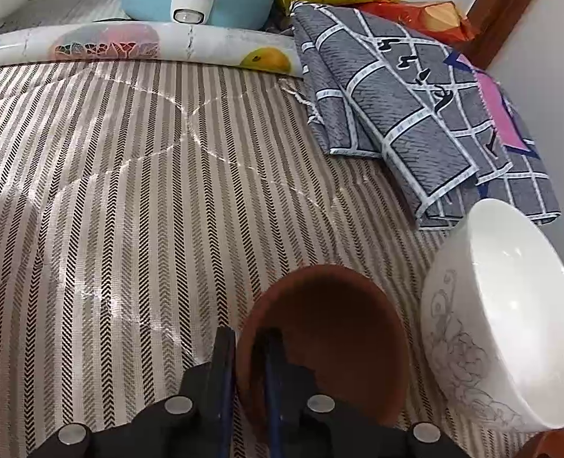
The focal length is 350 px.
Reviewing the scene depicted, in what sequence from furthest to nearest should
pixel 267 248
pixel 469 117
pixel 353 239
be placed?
pixel 469 117
pixel 353 239
pixel 267 248

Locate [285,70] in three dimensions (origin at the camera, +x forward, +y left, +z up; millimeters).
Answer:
(252, -5, 126)

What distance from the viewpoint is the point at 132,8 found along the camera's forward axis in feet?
0.77

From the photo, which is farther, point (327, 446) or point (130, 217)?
point (130, 217)

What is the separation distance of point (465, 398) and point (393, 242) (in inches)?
4.02

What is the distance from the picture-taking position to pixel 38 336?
0.339 ft

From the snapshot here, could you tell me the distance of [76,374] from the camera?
0.335ft

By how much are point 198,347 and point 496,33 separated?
1.985 ft

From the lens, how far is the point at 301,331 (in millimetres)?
135

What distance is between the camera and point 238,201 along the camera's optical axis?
0.572ft

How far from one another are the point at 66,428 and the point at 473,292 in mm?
136

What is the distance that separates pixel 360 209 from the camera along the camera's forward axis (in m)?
0.20

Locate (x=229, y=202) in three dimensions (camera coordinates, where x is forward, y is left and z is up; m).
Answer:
(0.172, 0.026, 0.014)

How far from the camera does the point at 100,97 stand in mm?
186

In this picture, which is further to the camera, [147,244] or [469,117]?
[469,117]

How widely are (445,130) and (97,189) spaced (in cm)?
19.0

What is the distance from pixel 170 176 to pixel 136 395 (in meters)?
0.11

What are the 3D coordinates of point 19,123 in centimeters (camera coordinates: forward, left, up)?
(15.4, 15.4, 6.7)

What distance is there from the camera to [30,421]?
8.4 cm

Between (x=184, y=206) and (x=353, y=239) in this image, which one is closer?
(x=184, y=206)

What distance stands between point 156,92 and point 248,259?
0.13 metres

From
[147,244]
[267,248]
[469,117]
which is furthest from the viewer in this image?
[469,117]

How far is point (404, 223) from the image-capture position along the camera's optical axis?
0.696 feet
